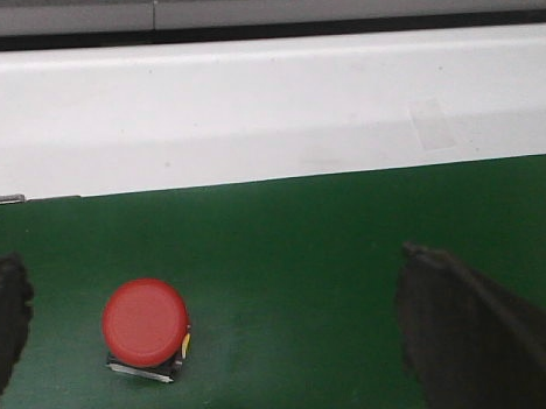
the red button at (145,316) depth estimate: 26.4cm.
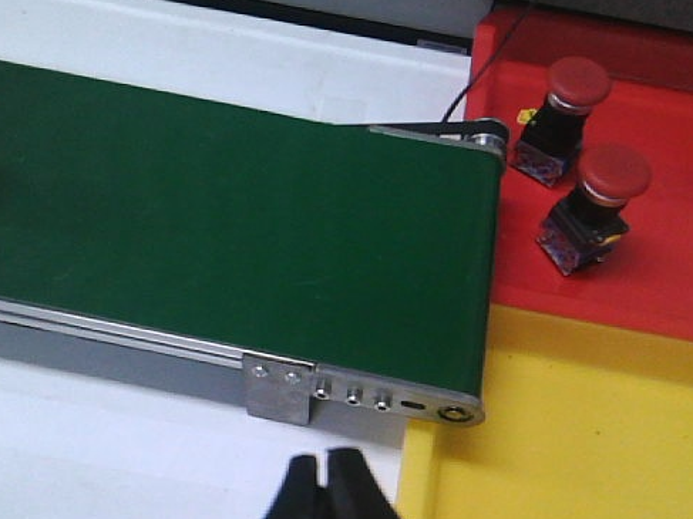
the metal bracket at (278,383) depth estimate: 33.5cm.
